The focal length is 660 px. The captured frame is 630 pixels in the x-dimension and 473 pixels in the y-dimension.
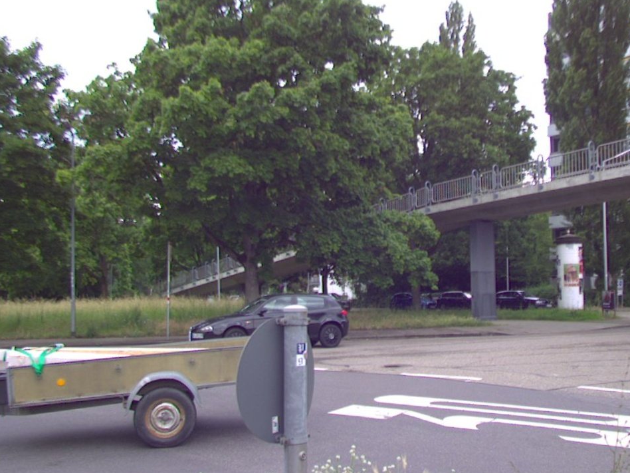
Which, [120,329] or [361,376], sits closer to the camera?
[361,376]

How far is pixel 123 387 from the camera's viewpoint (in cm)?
638

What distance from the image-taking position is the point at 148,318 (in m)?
28.2

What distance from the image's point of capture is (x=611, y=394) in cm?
854

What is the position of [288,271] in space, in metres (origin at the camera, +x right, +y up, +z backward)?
(-1.56, -2.15, -41.46)

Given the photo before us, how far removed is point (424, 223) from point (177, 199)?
411 inches

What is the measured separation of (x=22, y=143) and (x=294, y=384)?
18687 mm

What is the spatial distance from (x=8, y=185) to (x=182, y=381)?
1960 centimetres

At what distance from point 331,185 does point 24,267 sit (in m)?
11.6

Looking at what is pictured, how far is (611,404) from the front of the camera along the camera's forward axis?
7722mm

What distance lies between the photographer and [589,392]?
8723mm

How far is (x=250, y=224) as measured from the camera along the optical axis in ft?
74.5

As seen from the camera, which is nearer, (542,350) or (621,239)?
(542,350)

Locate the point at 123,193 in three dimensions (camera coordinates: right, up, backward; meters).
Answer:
(-6.28, 1.33, -22.74)

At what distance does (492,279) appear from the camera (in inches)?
1163

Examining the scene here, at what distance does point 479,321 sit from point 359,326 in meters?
13.0

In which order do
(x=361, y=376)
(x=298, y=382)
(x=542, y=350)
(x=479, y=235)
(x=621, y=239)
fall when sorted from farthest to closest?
1. (x=621, y=239)
2. (x=479, y=235)
3. (x=542, y=350)
4. (x=361, y=376)
5. (x=298, y=382)

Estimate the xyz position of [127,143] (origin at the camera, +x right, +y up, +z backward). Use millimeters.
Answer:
(-5262, 2535, -19672)

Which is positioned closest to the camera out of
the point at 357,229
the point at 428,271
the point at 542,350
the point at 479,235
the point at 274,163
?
the point at 542,350

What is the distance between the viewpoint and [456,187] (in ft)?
115

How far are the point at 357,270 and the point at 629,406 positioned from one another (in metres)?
16.6

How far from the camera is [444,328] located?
25145 mm
